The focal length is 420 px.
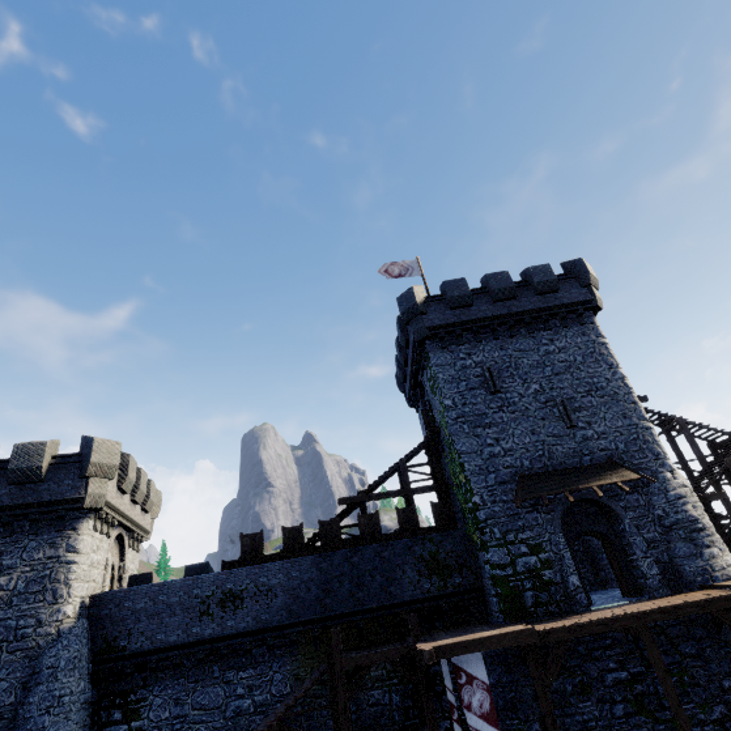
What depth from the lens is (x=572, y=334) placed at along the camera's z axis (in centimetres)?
2343

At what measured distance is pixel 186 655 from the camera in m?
18.5

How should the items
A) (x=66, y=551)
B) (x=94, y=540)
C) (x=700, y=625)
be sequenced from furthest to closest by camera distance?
(x=94, y=540) > (x=66, y=551) > (x=700, y=625)

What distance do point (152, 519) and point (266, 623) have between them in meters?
14.0

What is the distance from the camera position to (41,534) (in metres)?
18.5

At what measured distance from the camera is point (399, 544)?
20.5 m

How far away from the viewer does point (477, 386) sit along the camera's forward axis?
73.0 ft

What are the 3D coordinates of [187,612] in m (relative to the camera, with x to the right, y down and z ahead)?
(-7.95, 11.06, 18.86)

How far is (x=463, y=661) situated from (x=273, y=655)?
8.73m

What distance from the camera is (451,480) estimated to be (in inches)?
903

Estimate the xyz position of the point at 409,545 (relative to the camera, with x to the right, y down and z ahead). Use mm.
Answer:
(2179, 8774, 20496)

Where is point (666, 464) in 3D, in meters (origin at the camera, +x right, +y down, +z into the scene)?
(14.19, 4.68, 19.84)

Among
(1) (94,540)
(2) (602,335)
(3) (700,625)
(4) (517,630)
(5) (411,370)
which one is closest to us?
(4) (517,630)

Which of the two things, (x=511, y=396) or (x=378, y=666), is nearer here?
(x=378, y=666)

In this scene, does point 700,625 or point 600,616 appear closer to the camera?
point 600,616

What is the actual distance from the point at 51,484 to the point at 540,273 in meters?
27.2

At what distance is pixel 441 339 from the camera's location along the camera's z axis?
2350 centimetres

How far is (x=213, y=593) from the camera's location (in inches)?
758

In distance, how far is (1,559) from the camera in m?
17.8

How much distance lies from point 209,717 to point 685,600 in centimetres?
1905

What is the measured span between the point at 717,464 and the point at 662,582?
929 cm

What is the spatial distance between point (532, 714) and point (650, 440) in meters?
13.0

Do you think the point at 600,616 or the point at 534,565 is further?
the point at 534,565
